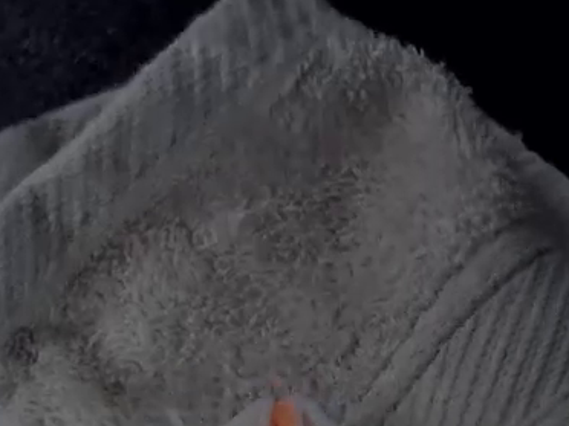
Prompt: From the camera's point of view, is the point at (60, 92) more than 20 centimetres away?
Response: Yes.

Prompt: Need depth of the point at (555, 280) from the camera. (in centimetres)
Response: Approximately 11.5 centimetres.

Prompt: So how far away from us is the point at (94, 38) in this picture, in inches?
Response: Approximately 9.9 inches.

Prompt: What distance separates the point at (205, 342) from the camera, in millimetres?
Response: Approximately 127 millimetres.

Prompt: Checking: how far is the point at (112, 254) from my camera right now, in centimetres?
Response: Approximately 13.1 centimetres.

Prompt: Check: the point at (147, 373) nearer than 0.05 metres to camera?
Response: No.

